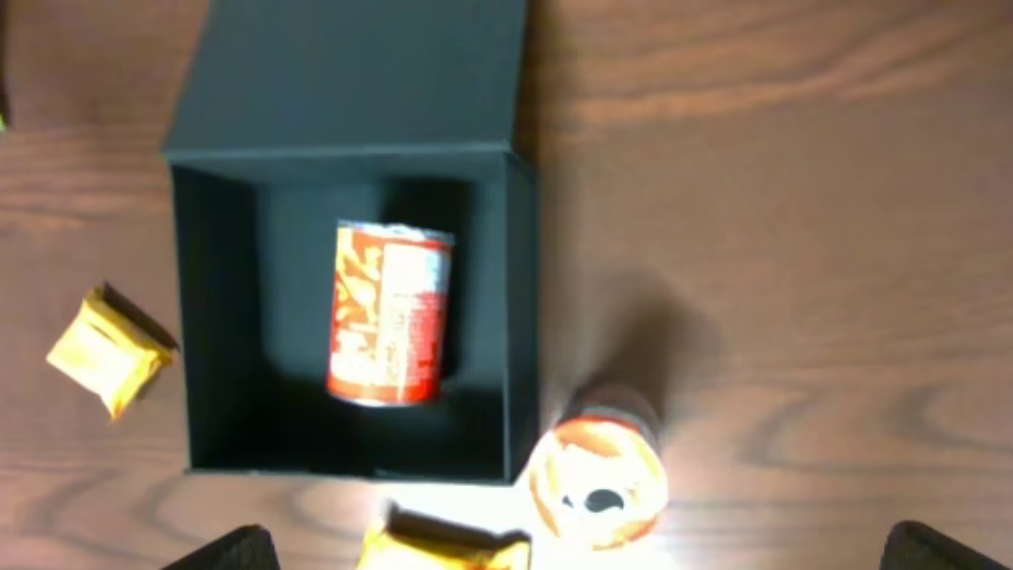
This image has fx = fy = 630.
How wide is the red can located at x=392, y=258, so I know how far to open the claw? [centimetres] 6.2 centimetres
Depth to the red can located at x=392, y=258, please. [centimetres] 34.4 centimetres
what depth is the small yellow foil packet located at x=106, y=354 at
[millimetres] 423 millimetres
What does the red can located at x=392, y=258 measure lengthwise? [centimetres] 10.2 centimetres
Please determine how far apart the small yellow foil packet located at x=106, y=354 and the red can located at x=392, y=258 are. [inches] 9.4 inches
